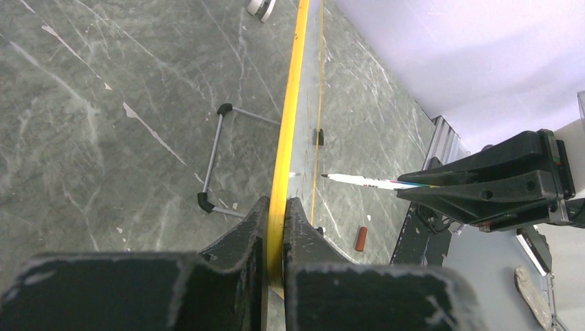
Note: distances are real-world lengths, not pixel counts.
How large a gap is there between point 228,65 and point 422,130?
51.4 cm

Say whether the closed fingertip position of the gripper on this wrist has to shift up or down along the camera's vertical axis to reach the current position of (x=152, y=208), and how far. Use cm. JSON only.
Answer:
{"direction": "down", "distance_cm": 2.6}

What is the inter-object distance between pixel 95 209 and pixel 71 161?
0.053 m

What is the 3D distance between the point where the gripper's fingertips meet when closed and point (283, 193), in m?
0.029

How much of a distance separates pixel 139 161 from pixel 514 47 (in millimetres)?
786

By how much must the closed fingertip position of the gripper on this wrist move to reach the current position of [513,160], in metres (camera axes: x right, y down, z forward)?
(0.192, -0.024, 0.097)

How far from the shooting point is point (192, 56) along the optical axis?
41.4 cm

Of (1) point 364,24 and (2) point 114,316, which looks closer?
(2) point 114,316

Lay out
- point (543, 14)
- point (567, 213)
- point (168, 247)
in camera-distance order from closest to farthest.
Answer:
point (567, 213) < point (168, 247) < point (543, 14)

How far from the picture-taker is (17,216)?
248mm

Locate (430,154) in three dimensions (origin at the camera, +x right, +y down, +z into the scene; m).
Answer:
(0.335, -0.031, 0.713)

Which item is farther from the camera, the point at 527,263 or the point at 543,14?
the point at 527,263

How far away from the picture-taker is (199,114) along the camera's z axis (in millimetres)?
385

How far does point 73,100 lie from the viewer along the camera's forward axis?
12.02 inches

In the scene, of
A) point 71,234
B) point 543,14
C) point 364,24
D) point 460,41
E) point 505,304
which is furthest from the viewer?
point 364,24

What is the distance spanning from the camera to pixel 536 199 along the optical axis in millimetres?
225

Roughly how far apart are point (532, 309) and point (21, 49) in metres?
1.047

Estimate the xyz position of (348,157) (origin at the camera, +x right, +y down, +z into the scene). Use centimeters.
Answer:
(10.1, -1.8, 52.9)

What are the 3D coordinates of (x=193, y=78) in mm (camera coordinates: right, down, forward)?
(-133, -120, 401)

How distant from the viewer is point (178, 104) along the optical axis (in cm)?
37.4

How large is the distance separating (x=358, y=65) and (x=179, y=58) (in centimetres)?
41.6

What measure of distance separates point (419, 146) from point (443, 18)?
0.304 m

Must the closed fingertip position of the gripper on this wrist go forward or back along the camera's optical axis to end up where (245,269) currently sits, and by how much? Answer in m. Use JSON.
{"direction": "back", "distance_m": 0.085}

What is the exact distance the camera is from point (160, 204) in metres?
0.318

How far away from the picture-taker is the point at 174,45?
0.404 metres

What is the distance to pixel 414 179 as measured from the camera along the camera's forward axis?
0.302 m

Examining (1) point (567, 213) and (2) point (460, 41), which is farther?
(2) point (460, 41)
